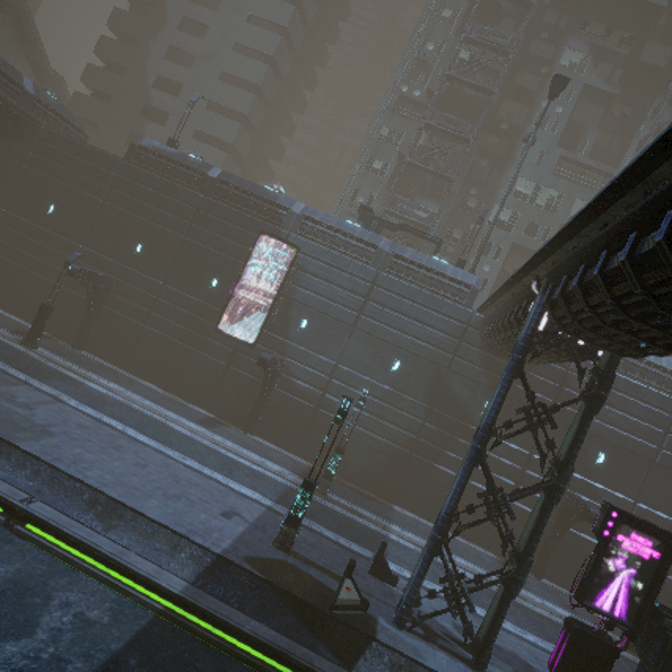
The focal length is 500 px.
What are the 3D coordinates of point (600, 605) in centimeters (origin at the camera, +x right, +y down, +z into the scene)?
(820, 832, 1531)

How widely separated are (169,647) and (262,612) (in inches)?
114

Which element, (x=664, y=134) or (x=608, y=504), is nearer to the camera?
(x=664, y=134)

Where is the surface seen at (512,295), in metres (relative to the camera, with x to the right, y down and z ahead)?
(7.36, -1.70, 20.70)

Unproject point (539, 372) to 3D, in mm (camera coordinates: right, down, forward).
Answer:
(11434, 2026, 27901)

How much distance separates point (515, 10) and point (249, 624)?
161 feet

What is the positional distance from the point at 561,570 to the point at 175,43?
53.4m

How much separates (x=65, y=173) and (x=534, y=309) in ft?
101

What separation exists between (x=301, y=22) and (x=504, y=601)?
54.0 metres

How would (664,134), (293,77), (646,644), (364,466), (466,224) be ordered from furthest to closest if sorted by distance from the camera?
(293,77)
(466,224)
(364,466)
(646,644)
(664,134)

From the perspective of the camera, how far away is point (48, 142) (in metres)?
33.5

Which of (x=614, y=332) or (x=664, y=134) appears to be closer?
(x=664, y=134)

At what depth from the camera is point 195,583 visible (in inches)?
569

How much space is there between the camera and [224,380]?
1210 inches

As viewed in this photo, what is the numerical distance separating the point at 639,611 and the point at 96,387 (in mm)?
24475

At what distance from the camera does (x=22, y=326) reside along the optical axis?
31.3 m

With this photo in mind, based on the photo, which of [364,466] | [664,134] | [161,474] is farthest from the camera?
[364,466]

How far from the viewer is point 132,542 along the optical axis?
14.9m

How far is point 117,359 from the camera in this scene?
31.8 m

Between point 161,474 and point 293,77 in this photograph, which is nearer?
point 161,474

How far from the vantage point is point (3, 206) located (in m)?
34.0

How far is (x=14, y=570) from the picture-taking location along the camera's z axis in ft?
40.7

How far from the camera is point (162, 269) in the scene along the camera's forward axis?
3183cm
